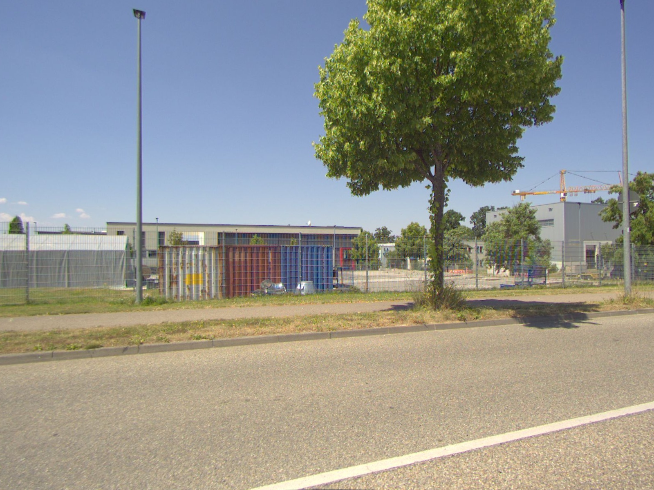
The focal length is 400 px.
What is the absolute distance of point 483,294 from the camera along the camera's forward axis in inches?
526

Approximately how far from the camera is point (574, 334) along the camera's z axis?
6940mm

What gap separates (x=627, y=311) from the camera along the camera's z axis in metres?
9.40

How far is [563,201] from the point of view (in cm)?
6864

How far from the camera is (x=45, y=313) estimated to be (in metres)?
8.84

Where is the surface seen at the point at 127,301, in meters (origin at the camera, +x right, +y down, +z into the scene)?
(-5.18, 1.42, 10.59)

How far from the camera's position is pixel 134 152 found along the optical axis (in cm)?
1078

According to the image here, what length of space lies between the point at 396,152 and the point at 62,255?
3249 cm

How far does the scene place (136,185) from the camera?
10.8 m

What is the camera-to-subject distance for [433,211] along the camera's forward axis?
8691 millimetres

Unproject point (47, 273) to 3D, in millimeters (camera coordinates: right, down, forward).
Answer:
(-21509, 2126, 31538)

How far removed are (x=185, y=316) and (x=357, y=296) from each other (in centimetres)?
529

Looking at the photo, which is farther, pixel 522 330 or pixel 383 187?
pixel 383 187

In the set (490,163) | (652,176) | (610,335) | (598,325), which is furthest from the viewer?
(652,176)

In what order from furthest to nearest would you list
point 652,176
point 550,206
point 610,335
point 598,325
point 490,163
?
1. point 550,206
2. point 652,176
3. point 490,163
4. point 598,325
5. point 610,335

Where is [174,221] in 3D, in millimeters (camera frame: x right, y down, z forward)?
(-26464, -4027, 70983)

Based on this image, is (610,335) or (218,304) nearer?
(610,335)

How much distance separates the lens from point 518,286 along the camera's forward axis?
52.7 feet

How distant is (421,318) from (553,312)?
343 cm

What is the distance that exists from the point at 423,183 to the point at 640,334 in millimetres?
4775

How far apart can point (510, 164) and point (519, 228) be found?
3753 cm

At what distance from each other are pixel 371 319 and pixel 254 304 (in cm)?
417

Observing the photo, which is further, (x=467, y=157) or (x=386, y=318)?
(x=467, y=157)
